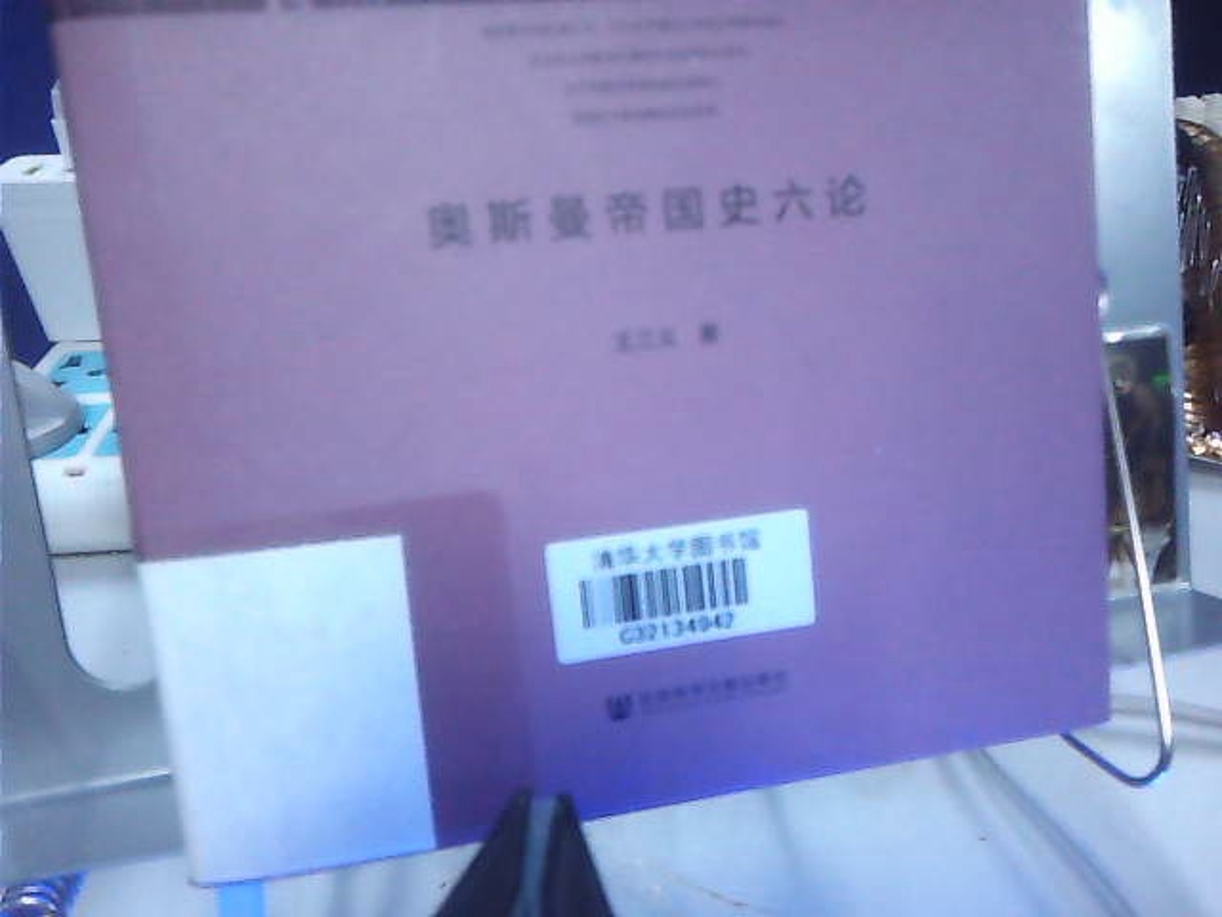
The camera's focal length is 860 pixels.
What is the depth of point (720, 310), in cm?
12.4
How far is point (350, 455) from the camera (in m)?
0.118
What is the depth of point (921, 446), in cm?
12.8
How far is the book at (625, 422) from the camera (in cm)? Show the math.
True size ≈ 13.9 cm
Edge pixels: (122, 443), (1099, 404)
Size in pixels = √((1099 − 122)² + (443 − 404)²) = 978 px
Distance = focal length × true size ÷ size in pixels = 860 × 13.9 ÷ 978 = 12.2 cm
